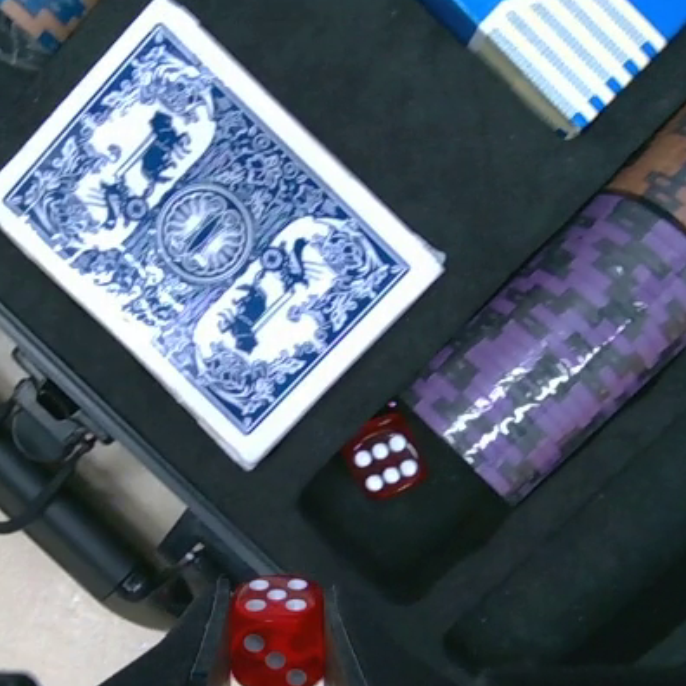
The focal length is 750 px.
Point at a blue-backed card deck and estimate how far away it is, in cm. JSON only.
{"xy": [172, 196], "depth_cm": 17.4}
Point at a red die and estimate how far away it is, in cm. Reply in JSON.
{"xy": [279, 655], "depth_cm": 12.2}
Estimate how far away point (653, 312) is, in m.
0.161
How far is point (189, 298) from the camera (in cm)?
17.7
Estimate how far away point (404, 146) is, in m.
0.176
